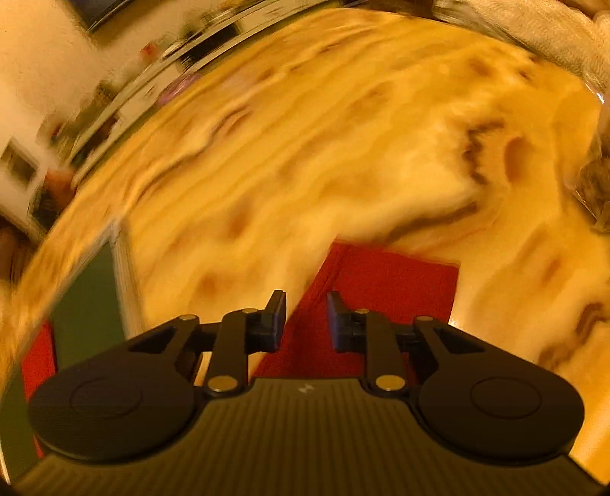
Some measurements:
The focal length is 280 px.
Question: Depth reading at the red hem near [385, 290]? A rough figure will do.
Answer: 0.17 meters

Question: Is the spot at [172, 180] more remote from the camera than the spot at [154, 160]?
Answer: no

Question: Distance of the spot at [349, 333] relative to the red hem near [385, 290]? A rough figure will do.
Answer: 0.08 meters

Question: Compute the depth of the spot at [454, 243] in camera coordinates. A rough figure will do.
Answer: 0.17 meters

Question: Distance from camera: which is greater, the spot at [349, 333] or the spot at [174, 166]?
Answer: the spot at [174, 166]

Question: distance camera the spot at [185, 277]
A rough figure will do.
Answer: 0.24 meters

